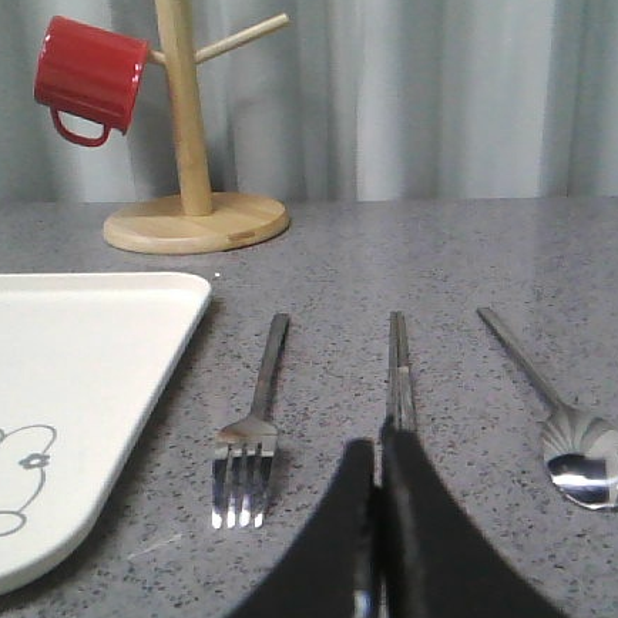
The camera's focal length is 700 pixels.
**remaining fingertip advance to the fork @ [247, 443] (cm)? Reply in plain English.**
About 13.6 cm.

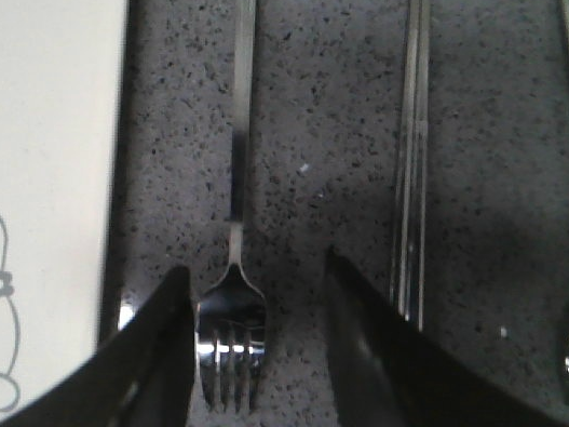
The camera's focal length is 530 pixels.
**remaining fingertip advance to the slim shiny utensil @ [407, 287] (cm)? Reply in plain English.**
About 6.9 cm.

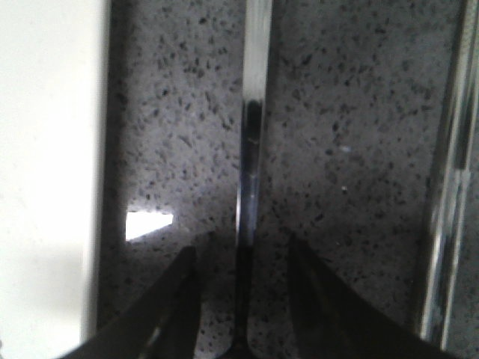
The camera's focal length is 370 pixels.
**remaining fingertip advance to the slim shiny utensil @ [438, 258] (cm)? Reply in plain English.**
About 0.7 cm.

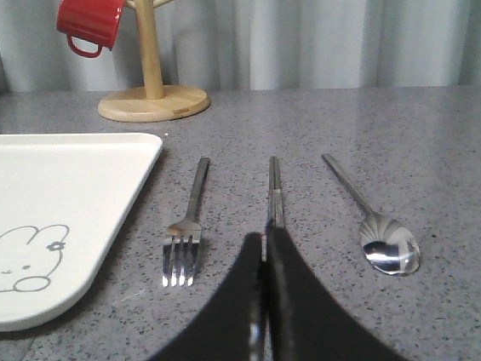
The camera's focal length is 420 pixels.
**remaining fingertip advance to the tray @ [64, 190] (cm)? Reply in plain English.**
About 22.4 cm.

